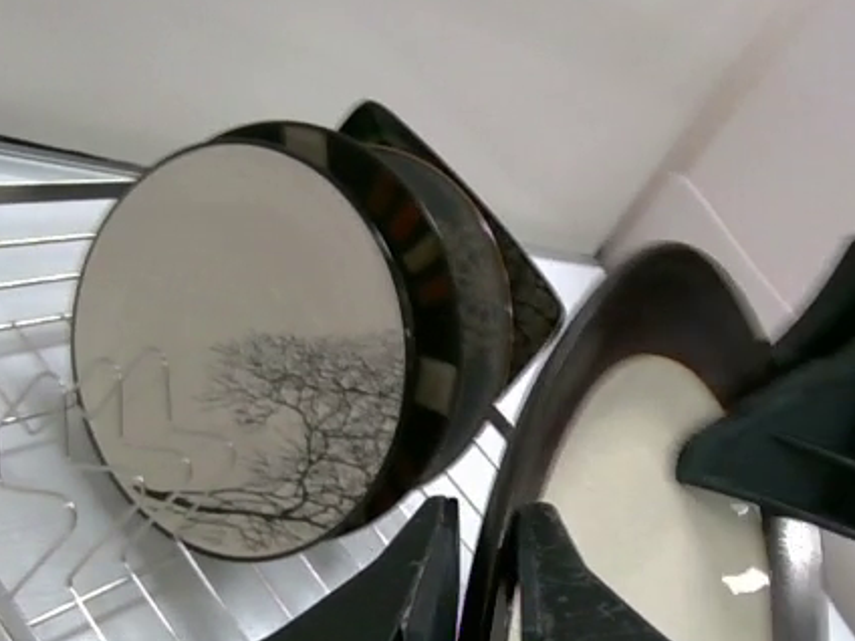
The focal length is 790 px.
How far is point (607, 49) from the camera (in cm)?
79.8
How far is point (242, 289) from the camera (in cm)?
39.3
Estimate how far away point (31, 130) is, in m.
0.57
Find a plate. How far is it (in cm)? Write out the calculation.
Location: (245, 335)
Edges: (242, 142), (242, 559)
Apparent size = 559 - 142 = 417 px
Physical size ≈ 21.0 cm
Depth = focal length · physical size / apparent size = 790 · 21.0 / 417 = 39.8 cm
